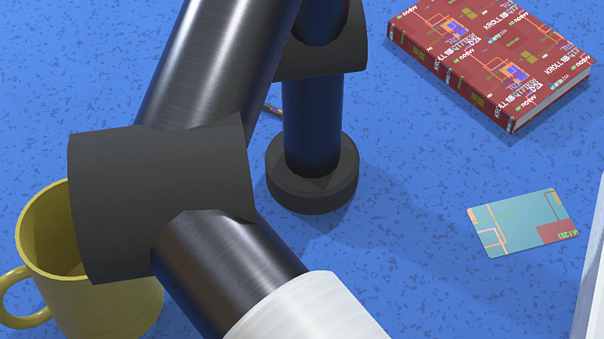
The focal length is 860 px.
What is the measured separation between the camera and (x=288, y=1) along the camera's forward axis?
1.256 feet

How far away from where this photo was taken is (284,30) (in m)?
0.38

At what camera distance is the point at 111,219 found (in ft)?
1.10

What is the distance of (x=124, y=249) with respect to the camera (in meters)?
0.34

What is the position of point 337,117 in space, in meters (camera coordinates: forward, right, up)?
(0.702, 0.029, 0.042)

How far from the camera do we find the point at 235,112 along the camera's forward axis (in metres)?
0.36

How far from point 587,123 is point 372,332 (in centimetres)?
58.1

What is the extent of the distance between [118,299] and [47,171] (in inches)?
8.28

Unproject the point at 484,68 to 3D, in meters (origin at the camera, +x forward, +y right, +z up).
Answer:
(0.845, 0.179, 0.099)

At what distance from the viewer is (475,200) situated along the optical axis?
30.67 inches

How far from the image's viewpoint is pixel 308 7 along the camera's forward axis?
0.57 meters

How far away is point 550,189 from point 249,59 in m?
0.49

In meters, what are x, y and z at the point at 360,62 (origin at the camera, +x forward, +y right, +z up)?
(0.632, 0.043, 0.078)

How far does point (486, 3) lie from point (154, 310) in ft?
1.54

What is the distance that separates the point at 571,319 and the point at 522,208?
11.2 cm

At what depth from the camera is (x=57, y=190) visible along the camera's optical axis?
657 mm

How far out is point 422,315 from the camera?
0.71 meters

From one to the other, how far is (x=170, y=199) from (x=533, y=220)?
0.50m
